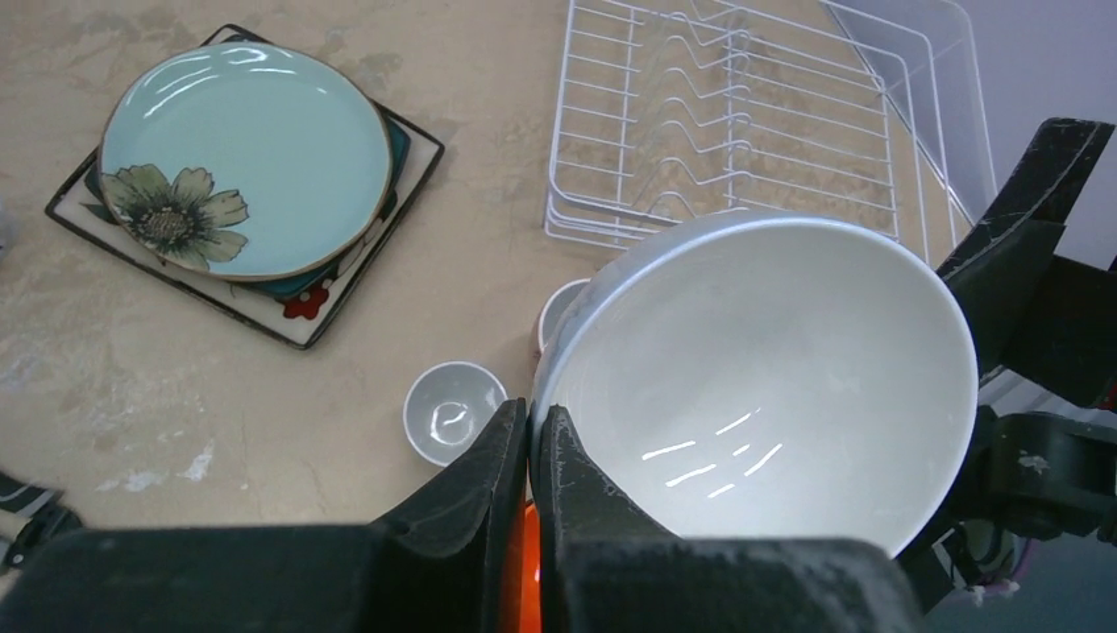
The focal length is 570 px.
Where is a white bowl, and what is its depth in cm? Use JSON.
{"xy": [758, 368], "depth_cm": 17.3}
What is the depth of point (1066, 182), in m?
0.213
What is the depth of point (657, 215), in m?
0.548
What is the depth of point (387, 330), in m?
0.458
